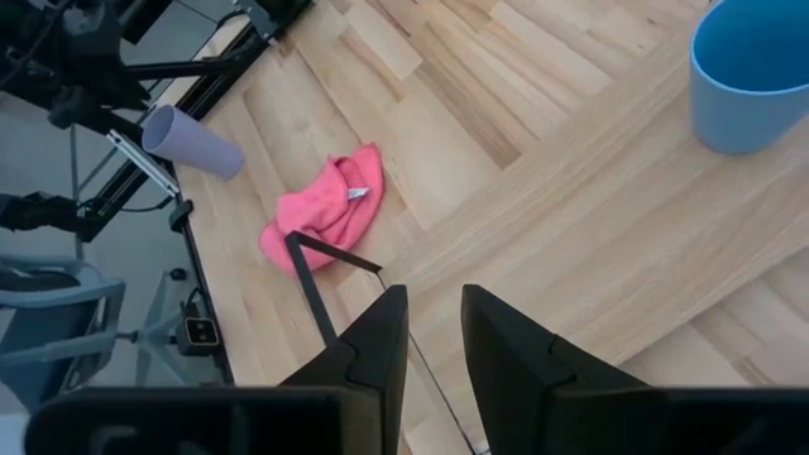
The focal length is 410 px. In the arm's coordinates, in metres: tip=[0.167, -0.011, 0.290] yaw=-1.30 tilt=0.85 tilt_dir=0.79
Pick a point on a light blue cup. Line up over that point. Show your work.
Light blue cup: at (751, 36)
Going straight down, the gripper lands at: (585, 354)
Offset right in the picture ≈ 0.144 m
Offset up in the picture ≈ 0.196 m
Picture right, in the arm's axes = (cos(yaw), sin(yaw)) = (cos(-1.30), sin(-1.30)) = (0.267, -0.964)
Picture up, in the arm's axes = (-sin(yaw), cos(yaw)) = (0.964, 0.267)
Move = offset right * picture right + offset up * picture up = 0.144 * (0.267, -0.964) + 0.196 * (0.964, 0.267) = (0.227, -0.086) m
Target = tip + move = (0.167, -0.011) + (0.227, -0.086) = (0.394, -0.097) m
Distance to move = sqrt(0.227^2 + (-0.086)^2) = 0.243 m
Lined up already (within 0.02 m)? 0.243 >= 0.02, so no
